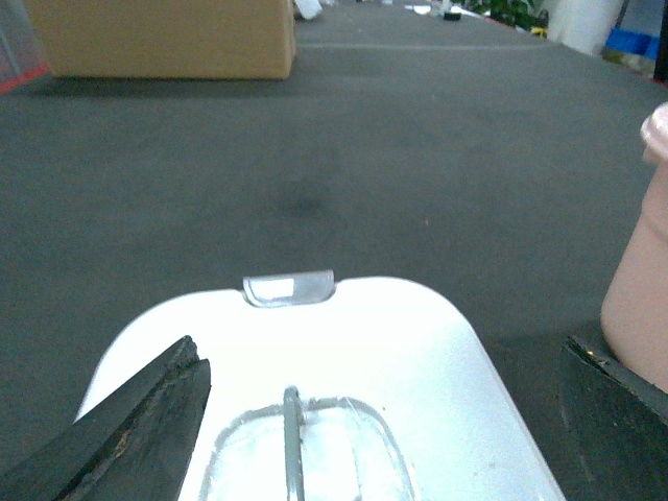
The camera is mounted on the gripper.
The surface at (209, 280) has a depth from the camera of 343 mm.
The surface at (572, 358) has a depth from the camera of 94 mm.
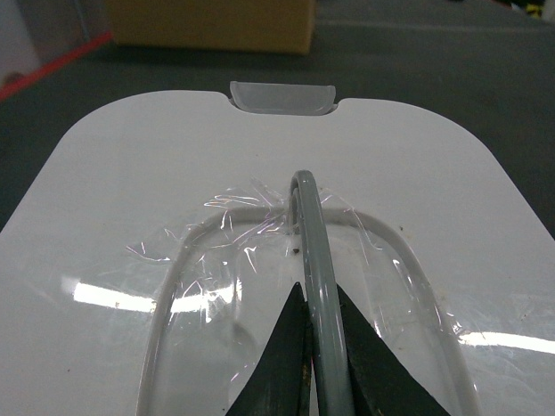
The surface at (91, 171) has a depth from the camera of 173 mm.
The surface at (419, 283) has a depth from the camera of 132 mm.
